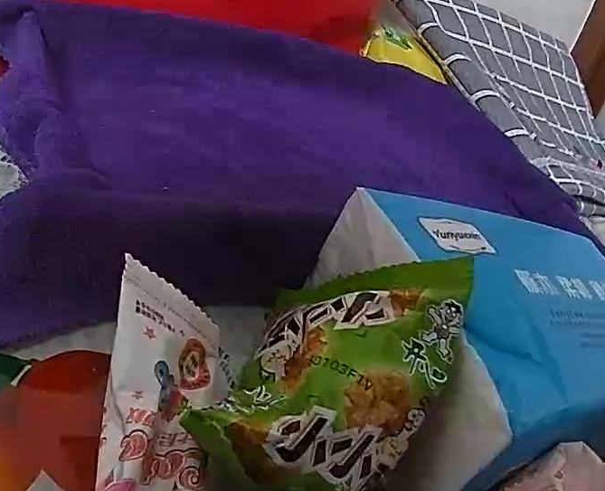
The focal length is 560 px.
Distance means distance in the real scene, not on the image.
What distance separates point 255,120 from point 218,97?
27mm

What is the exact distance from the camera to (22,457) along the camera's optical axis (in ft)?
0.37

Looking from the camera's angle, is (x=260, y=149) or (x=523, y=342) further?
(x=260, y=149)

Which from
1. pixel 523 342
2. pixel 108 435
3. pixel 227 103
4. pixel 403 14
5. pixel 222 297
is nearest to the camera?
pixel 108 435

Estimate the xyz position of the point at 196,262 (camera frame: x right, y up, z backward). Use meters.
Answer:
(-0.032, -0.005, -0.166)

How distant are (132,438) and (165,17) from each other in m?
0.28

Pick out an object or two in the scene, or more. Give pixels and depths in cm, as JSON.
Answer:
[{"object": "green packet", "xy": [337, 402], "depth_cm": 11.0}, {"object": "long white-and-pink cartoon snack packet", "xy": [156, 402], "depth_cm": 11.5}]

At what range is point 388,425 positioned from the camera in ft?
0.37

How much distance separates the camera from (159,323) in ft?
0.41

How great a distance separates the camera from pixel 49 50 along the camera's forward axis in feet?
0.84

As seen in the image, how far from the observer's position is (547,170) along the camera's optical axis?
0.42 metres

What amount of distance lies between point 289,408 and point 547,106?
0.57m

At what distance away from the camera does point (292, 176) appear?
0.27m

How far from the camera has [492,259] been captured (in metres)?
0.16

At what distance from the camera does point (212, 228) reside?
163mm

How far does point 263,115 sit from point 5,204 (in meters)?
0.20

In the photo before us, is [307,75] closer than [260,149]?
No

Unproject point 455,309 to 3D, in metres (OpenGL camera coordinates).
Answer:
(0.034, -0.012, -0.120)
